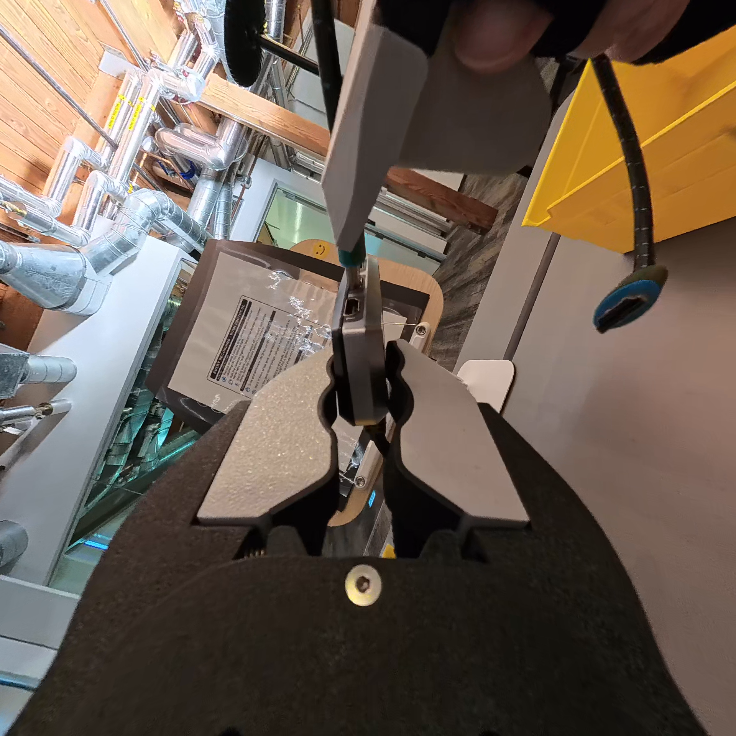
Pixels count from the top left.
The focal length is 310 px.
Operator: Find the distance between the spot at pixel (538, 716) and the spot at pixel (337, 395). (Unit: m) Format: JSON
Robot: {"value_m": 0.086}
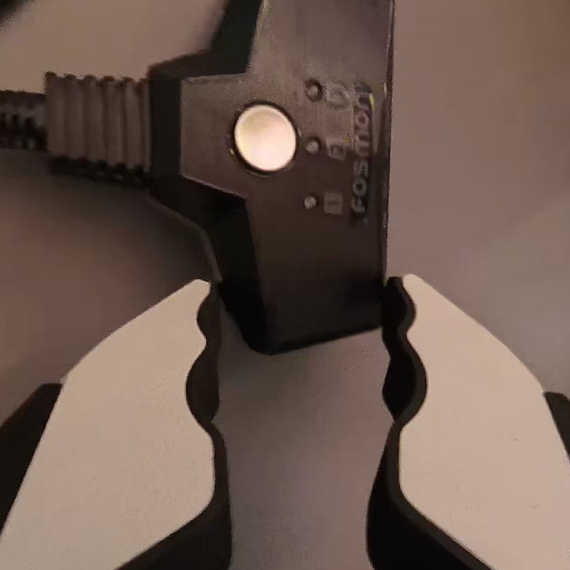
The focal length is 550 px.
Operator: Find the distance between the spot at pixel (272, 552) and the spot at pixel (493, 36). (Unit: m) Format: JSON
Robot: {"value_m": 0.188}
